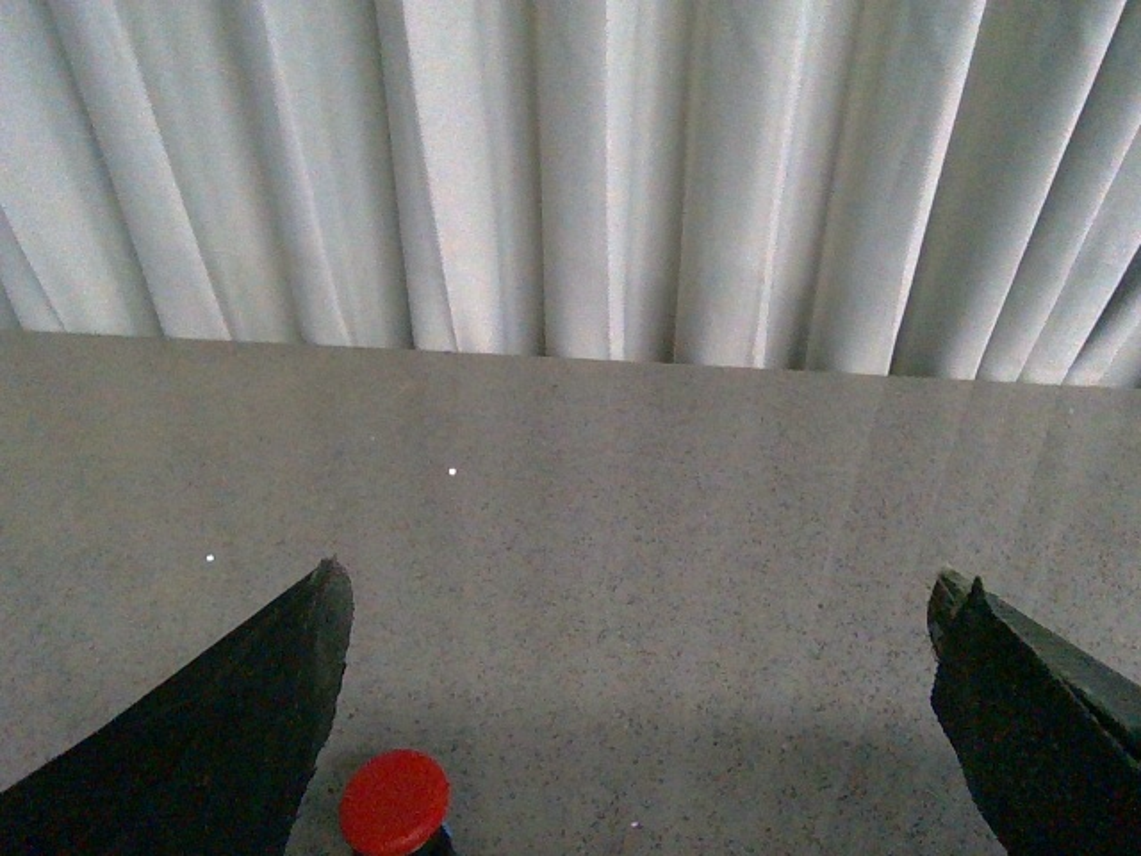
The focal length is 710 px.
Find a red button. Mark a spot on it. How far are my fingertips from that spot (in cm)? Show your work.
Where the fingertips would meet: pixel (632, 588), depth ≈ 10.2 cm
Red button: pixel (394, 805), depth ≈ 23.9 cm
Ahead = object depth - fingertip depth = 23.9 - 10.2 = 13.7 cm
Right of the fingertips ≈ -6.8 cm
Down from the fingertips ≈ 10.3 cm
Distance = √(ahead² + right² + down²) = √(13.7² + (-6.8)² + 10.3²) = 18.4 cm
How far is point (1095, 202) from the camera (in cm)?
54.9
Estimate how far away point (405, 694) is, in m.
0.36
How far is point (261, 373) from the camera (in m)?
0.70
